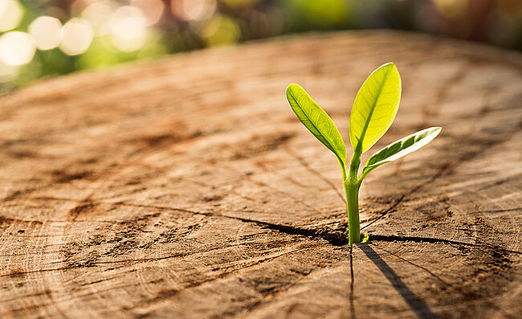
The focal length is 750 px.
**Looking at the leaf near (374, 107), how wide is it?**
Roughly 0.6in.

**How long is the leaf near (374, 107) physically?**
I'd guess 1.3in.

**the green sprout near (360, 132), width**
1.8in

